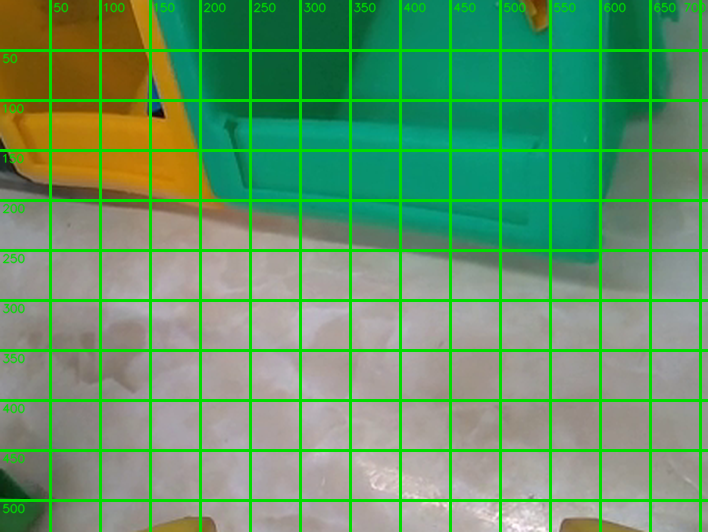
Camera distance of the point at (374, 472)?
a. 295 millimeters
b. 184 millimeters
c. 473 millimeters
b
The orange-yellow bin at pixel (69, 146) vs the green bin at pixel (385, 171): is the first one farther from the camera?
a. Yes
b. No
a
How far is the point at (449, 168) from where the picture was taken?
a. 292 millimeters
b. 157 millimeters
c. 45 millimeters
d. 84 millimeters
b
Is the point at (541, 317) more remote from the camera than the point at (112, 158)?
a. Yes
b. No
b
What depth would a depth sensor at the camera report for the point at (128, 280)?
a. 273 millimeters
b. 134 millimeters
a
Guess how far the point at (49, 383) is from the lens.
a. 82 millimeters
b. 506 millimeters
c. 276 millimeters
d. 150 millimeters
c
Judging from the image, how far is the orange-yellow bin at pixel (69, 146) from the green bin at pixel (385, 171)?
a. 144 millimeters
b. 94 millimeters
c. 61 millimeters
a
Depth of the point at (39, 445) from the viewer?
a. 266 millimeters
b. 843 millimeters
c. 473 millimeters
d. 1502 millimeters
a
